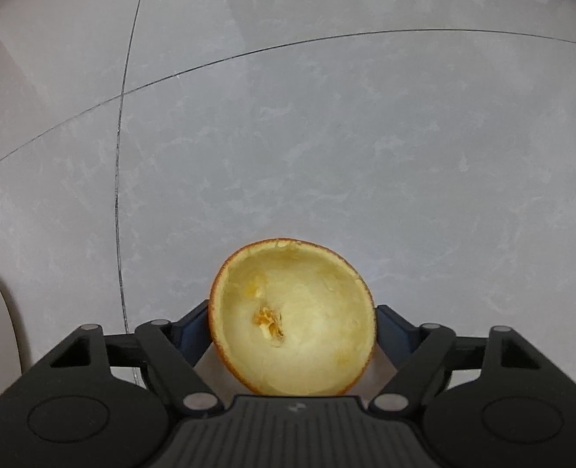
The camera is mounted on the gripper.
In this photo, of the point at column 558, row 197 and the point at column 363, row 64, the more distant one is the point at column 363, row 64.
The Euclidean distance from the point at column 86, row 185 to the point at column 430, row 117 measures 0.27 metres.
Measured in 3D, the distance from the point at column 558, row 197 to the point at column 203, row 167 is 0.27 metres.
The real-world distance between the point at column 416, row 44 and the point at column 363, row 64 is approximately 0.07 metres.
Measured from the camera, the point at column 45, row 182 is 0.23 metres away.
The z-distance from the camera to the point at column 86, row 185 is 0.23 metres.
